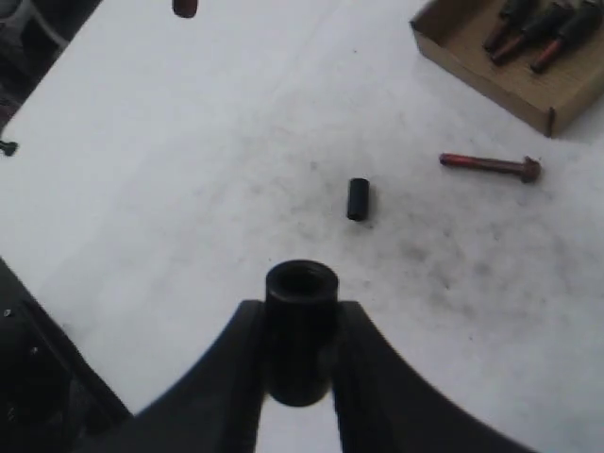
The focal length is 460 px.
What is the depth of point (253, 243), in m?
0.44
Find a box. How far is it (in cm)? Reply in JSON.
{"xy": [481, 80], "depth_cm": 38.0}
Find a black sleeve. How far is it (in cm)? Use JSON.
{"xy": [299, 284], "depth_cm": 11.4}
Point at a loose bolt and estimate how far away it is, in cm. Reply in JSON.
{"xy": [489, 166], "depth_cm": 36.6}
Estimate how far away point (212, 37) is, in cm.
58.3
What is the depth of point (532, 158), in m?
0.36
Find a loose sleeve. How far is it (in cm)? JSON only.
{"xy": [359, 200], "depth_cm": 39.5}
